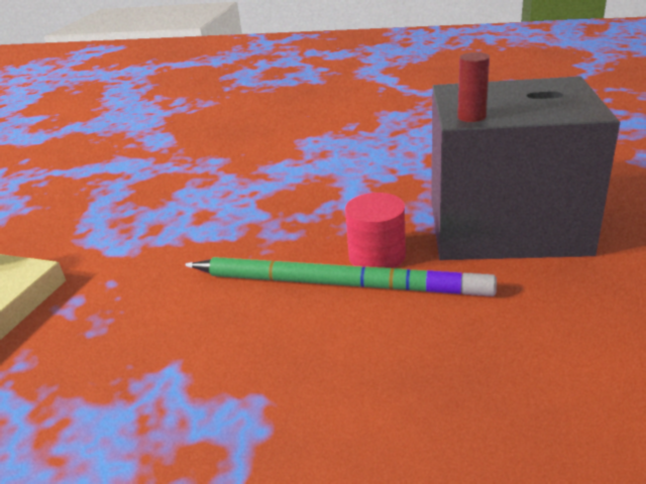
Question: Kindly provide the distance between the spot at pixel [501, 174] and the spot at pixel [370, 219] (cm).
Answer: 5.4

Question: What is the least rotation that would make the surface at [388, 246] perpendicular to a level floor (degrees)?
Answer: 0

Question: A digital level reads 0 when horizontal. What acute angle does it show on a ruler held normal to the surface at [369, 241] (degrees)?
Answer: 0

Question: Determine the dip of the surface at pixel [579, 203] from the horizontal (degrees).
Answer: 90

